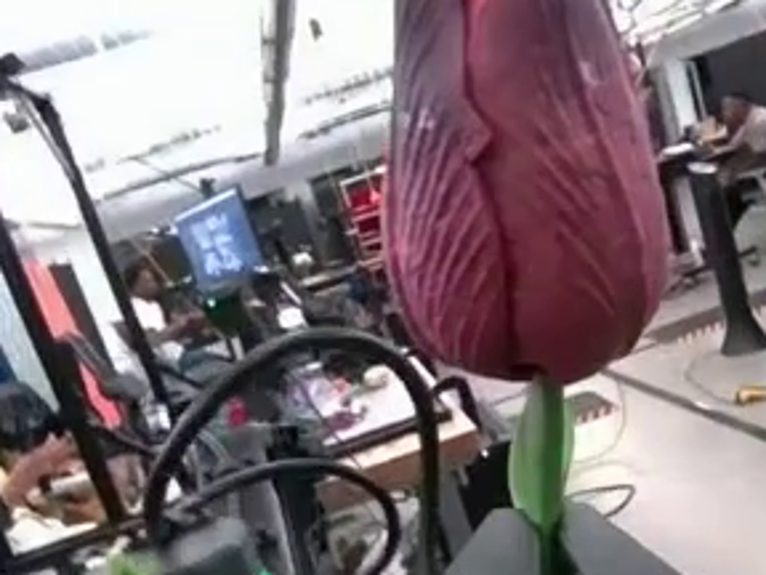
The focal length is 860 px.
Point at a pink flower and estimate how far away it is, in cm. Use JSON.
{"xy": [527, 208], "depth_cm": 8.9}
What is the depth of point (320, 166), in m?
4.861
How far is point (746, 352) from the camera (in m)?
4.379
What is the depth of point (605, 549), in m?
0.092
